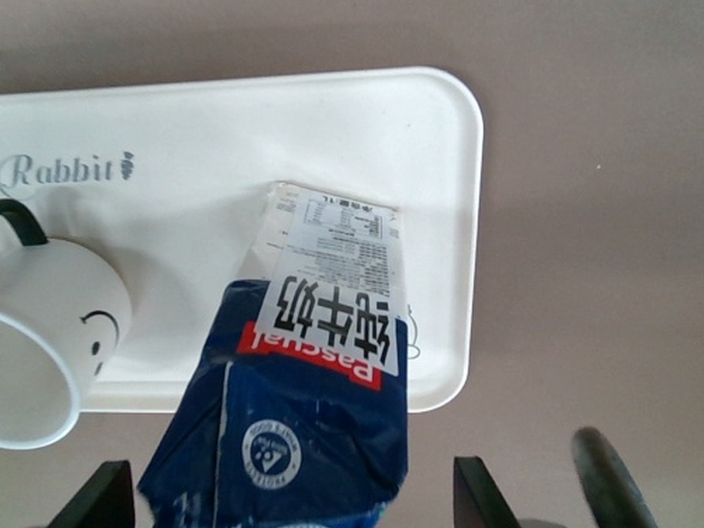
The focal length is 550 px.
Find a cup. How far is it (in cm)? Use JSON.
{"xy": [11, 353], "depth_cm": 31.3}
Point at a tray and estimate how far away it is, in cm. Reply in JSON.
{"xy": [439, 125], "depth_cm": 27.8}
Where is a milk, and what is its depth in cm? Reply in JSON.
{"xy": [300, 393], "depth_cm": 16.0}
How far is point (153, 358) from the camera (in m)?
0.370
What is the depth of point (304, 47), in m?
0.270
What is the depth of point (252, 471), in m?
0.144
